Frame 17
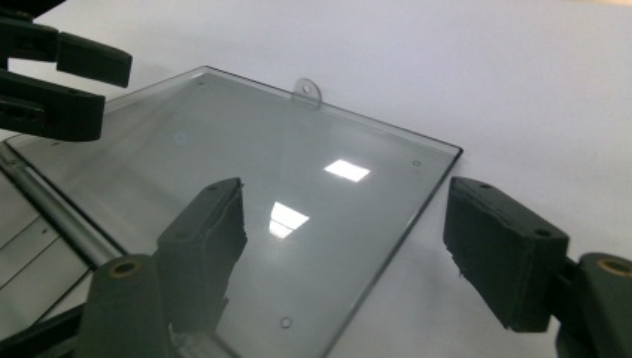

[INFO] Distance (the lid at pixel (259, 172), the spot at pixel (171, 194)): 0.048 meters
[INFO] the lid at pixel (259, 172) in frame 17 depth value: 0.168 meters
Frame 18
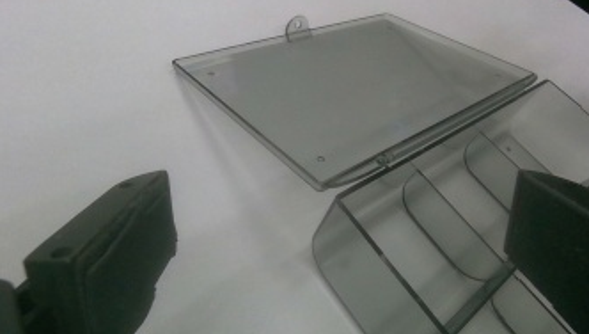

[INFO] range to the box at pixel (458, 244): 0.195 meters
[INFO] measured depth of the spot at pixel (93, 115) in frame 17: 0.145 meters
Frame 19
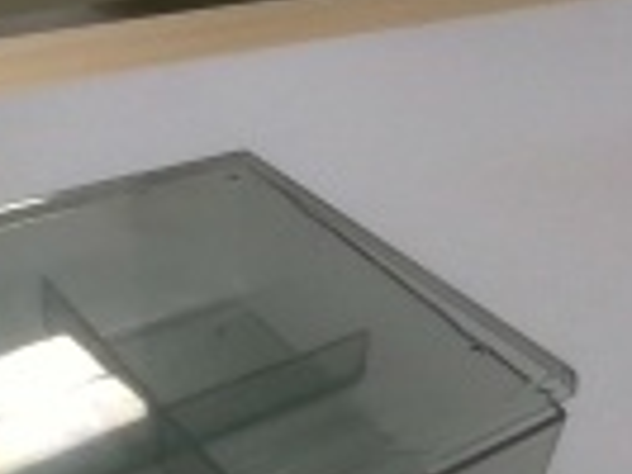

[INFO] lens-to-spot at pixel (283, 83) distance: 0.446 meters
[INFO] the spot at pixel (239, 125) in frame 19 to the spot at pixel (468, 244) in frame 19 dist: 0.108 meters
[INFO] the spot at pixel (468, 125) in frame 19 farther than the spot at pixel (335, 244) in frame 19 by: 0.174 meters
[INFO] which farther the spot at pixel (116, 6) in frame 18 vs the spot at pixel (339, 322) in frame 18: the spot at pixel (116, 6) in frame 18
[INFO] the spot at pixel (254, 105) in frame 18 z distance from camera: 0.215 meters
